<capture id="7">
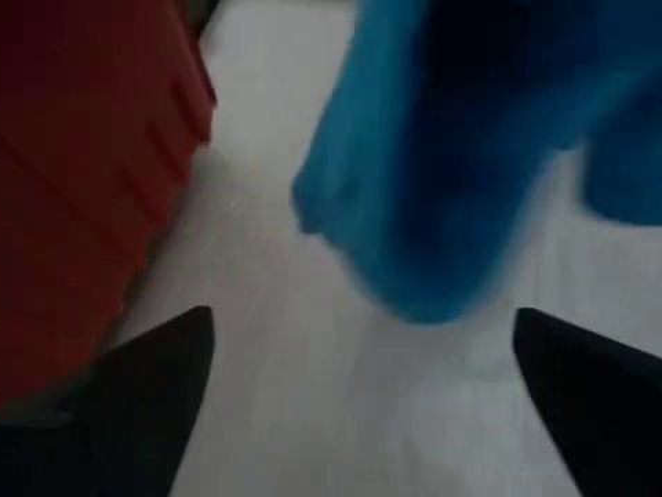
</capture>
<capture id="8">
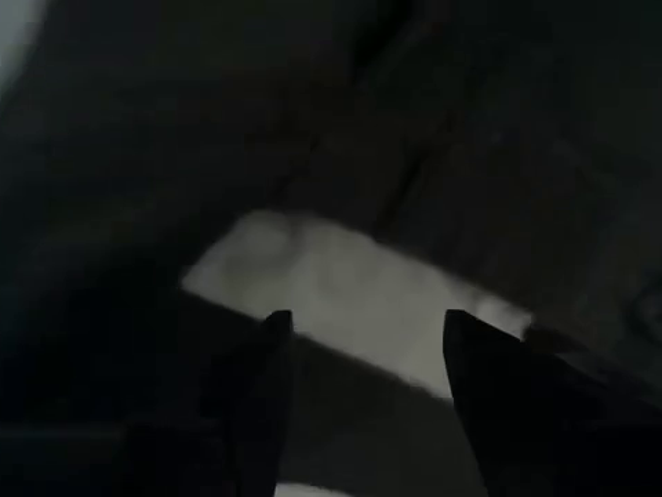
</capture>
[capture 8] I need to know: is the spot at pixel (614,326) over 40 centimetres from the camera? nope
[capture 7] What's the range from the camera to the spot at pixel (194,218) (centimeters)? 33.7 centimetres
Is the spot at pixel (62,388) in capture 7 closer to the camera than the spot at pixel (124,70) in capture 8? yep
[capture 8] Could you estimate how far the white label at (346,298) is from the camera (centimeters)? 14.8 centimetres
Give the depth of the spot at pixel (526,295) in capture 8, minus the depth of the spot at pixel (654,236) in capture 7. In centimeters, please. -14.9 centimetres
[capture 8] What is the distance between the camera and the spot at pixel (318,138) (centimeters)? 13.7 centimetres
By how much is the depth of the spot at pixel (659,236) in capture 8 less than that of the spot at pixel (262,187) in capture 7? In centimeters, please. 19.3 centimetres
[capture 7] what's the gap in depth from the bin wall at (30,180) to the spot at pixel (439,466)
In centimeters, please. 7.0 centimetres
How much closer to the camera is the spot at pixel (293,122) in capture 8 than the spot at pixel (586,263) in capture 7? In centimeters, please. 16.3 centimetres
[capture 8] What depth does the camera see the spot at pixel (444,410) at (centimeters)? 16.2 centimetres
